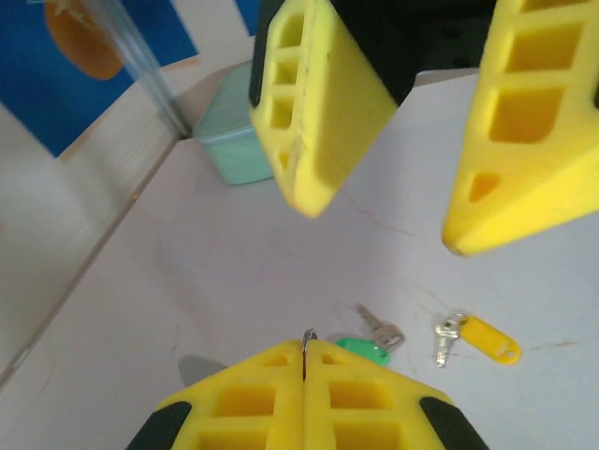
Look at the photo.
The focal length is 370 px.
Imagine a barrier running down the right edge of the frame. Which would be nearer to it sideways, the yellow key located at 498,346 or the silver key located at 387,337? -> the yellow key
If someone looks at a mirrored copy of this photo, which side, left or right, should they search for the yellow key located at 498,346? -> left
